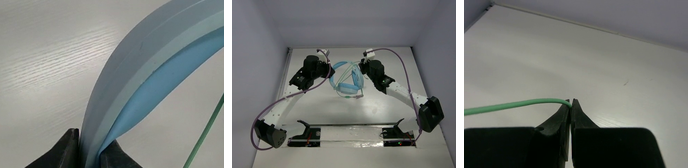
depth at point <169, 14> = 107 millimetres
closer: the headband at <166, 28> or point <75, 70> = The headband at <166, 28>
point <214, 102>/point <147, 140> farther from lens = Point <214, 102>
point <46, 139> range from camera = 387 millimetres
range to point <71, 21> = 449 millimetres
point <50, 48> depth estimate = 425 millimetres
